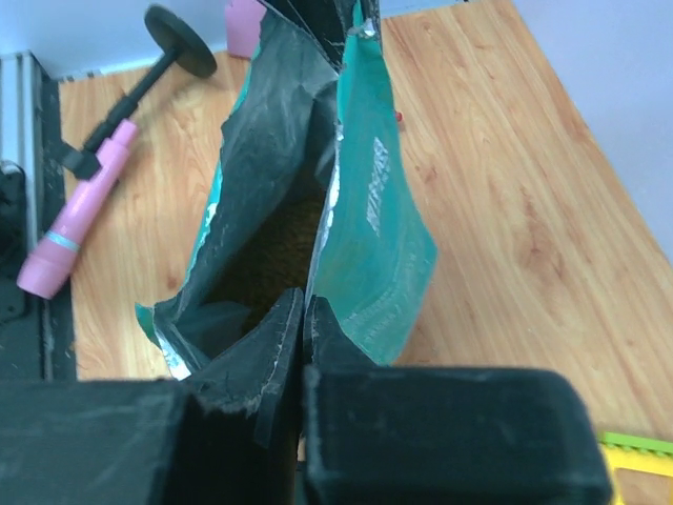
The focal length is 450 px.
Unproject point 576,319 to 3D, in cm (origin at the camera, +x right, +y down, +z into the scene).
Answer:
(27.7, 7.7, 52.7)

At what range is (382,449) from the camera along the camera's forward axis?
0.102 ft

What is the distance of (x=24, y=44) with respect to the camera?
637 mm

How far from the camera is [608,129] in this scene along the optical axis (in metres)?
0.600

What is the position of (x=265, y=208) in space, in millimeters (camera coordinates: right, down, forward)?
(-32, -20, 202)

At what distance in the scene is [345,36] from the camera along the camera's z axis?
0.166 metres

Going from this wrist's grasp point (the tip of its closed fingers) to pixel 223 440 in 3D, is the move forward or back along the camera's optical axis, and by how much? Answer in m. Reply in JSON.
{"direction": "back", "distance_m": 0.102}

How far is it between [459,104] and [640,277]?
320 mm

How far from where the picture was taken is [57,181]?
581 millimetres

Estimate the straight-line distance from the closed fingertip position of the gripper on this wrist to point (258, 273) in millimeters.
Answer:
61

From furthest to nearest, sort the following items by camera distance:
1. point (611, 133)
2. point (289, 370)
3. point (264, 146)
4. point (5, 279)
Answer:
1. point (611, 133)
2. point (5, 279)
3. point (264, 146)
4. point (289, 370)

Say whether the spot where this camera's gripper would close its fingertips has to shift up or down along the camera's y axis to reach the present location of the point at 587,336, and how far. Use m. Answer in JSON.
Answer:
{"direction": "down", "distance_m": 0.078}

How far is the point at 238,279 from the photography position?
0.651 ft

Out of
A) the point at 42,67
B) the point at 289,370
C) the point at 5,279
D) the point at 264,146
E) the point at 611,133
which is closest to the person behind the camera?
the point at 289,370

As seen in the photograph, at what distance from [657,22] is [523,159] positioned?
0.197 metres

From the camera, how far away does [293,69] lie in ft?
0.623

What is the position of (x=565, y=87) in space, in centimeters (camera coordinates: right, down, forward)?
(33.1, -23.8, 65.7)

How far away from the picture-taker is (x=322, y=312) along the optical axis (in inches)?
4.81

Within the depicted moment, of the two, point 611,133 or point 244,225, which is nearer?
point 244,225

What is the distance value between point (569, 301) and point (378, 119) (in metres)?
0.453

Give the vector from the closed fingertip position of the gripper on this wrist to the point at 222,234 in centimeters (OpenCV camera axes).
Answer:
(-3.7, -2.5, 3.6)

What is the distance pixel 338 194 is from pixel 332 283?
34mm

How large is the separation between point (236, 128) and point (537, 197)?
0.497m

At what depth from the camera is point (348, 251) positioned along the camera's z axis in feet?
0.559

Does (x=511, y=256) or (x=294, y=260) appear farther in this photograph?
(x=511, y=256)

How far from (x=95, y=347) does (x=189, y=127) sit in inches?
12.13
